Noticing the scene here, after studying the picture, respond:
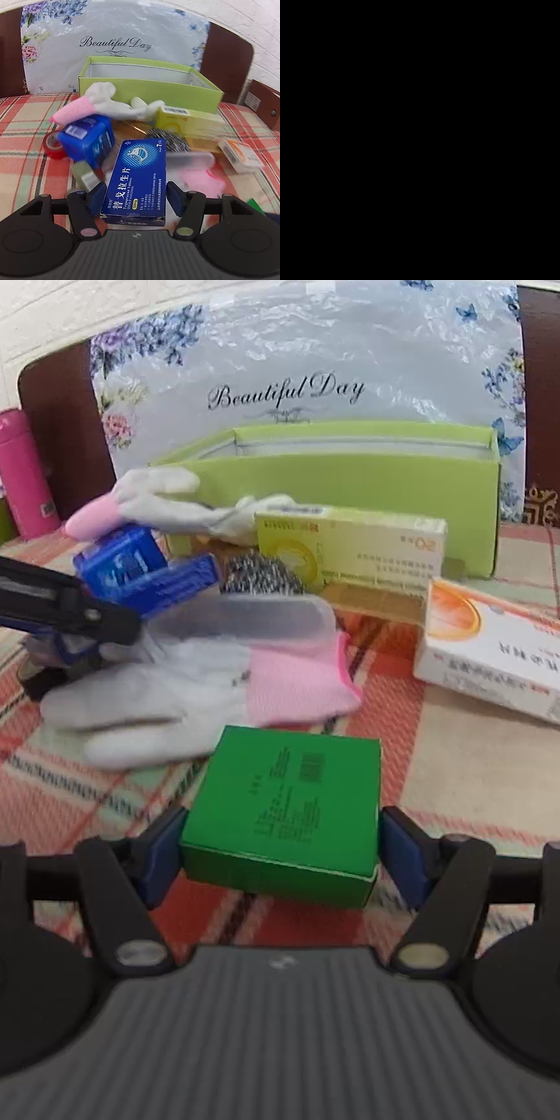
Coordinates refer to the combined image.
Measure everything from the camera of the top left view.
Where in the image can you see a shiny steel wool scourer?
(167, 140)

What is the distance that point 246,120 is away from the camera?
1.359 feet

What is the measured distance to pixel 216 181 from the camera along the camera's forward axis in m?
0.23

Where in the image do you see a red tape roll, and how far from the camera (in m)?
(53, 145), 0.216 m

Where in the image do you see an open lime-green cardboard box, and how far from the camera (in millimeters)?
(149,87), 261 millimeters

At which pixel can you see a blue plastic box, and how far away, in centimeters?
(88,140), 18.1 centimeters

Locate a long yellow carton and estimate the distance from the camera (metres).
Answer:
[191, 123], 0.250 metres

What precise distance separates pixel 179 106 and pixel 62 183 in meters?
0.24

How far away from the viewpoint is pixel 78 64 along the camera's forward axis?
34.8cm

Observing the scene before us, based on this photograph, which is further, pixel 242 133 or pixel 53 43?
pixel 242 133

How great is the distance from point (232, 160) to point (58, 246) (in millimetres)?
258

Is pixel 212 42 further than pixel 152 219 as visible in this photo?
Yes

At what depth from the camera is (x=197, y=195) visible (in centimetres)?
9.4

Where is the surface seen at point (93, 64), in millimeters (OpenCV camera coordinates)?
(-112, -184, 355)

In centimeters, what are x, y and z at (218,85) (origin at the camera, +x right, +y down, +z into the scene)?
(25.3, -17.7, 45.8)

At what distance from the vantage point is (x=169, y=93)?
0.27 metres

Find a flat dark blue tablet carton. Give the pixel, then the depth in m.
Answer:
[139, 178], 0.133 m

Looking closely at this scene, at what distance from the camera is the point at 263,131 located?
0.39 metres

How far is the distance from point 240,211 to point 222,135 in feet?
0.97

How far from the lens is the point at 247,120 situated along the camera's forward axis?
420 millimetres

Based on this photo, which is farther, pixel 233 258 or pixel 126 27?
pixel 126 27

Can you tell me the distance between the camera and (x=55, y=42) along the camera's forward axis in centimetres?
29.3

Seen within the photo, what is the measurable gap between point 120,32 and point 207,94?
0.24 meters
